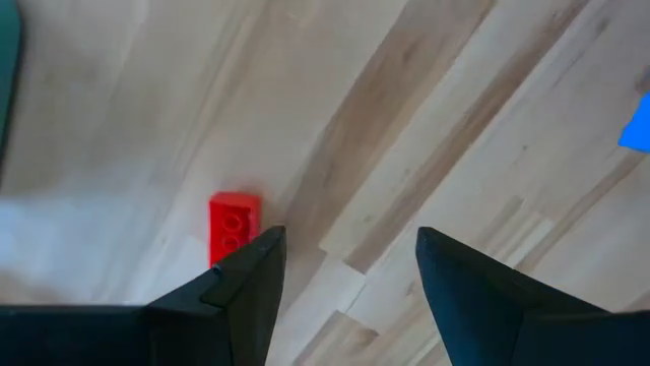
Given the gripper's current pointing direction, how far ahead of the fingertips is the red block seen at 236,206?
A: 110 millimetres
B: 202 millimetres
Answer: A
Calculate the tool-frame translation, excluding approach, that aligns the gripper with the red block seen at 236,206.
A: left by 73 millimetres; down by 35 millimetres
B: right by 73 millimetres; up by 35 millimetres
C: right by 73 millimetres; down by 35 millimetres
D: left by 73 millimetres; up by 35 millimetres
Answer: A
